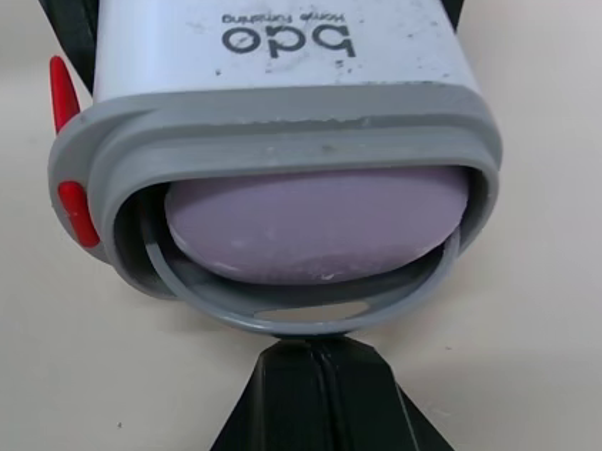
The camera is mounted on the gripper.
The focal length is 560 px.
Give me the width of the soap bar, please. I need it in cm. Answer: approximately 1.6 centimetres
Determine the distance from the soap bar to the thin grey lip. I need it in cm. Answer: approximately 1.4 centimetres
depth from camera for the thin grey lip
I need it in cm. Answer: approximately 8.6 centimetres
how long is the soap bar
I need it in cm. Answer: approximately 4.2 centimetres
